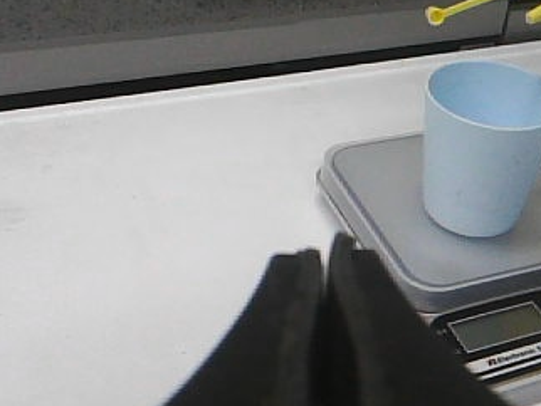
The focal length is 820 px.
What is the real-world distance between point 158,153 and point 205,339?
0.182 metres

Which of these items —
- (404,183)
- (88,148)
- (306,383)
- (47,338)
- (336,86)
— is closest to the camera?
(306,383)

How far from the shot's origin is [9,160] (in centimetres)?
57.9

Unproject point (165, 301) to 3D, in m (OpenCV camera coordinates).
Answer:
(-0.058, 0.054, 0.476)

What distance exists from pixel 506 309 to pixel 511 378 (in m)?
0.045

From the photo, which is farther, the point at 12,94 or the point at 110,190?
the point at 12,94

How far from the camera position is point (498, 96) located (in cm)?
47.7

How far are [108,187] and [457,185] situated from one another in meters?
0.237

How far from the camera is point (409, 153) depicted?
0.543 metres

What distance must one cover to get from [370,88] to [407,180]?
18.3cm

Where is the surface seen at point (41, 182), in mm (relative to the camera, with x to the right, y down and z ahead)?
(-152, -15, 562)

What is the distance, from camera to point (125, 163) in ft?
1.906

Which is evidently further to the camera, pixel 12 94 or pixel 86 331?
pixel 12 94

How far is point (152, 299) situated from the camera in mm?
477

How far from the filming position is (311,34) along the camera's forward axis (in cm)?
68.0

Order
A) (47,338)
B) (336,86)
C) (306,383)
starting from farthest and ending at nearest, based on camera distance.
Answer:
(336,86) > (47,338) > (306,383)

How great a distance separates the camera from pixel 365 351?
0.304 feet

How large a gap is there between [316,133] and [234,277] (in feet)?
0.556

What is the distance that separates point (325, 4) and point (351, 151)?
0.550 ft

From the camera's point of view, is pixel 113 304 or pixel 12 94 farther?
pixel 12 94

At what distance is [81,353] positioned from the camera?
17.49 inches

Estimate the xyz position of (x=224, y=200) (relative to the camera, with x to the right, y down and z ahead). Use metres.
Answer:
(-0.031, -0.002, 0.553)

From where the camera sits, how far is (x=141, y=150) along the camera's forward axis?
0.595 meters
